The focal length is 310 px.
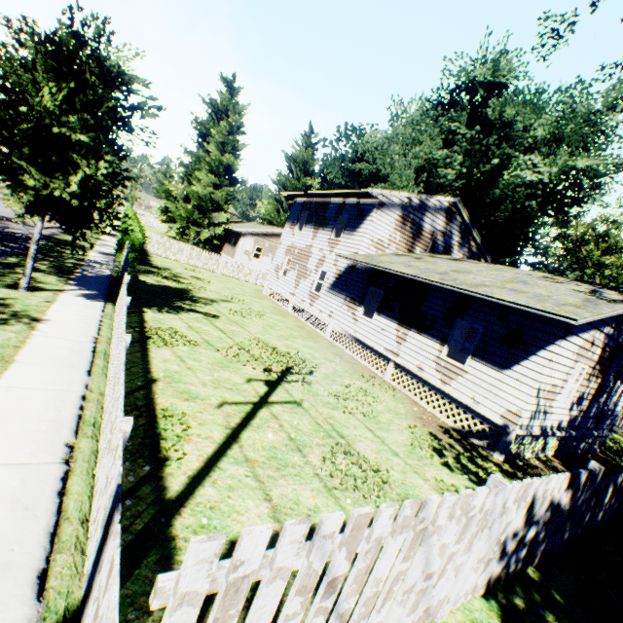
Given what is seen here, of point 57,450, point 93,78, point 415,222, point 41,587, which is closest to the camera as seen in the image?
point 41,587

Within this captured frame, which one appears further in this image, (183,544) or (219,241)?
(219,241)

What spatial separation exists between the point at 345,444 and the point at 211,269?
2329cm

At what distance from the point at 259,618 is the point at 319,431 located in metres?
5.26

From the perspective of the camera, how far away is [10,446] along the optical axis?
12.8ft

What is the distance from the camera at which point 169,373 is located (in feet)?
24.1

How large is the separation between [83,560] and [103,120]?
8715mm

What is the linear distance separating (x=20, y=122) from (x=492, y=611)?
12.2m

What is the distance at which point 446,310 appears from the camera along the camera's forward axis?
11852 mm

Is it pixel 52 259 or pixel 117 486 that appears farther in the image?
pixel 52 259

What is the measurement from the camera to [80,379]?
5.74 meters

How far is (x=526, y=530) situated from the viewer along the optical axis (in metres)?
4.45

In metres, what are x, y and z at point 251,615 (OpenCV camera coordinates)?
(-0.39, 1.99, 2.04)

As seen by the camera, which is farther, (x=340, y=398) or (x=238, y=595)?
(x=340, y=398)

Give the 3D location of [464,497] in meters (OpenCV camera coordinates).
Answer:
(1.52, 1.85, 3.09)

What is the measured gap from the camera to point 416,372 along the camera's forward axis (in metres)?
12.2

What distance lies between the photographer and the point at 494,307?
34.2 ft

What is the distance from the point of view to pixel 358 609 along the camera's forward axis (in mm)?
2729

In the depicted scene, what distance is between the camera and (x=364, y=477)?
20.1 ft

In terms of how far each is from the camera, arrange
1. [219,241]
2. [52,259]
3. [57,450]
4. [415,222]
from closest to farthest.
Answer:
1. [57,450]
2. [52,259]
3. [415,222]
4. [219,241]

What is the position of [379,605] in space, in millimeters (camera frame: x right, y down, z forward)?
(629, 2736, 2895)

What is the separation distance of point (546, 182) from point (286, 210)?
97.6ft

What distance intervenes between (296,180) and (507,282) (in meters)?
37.7
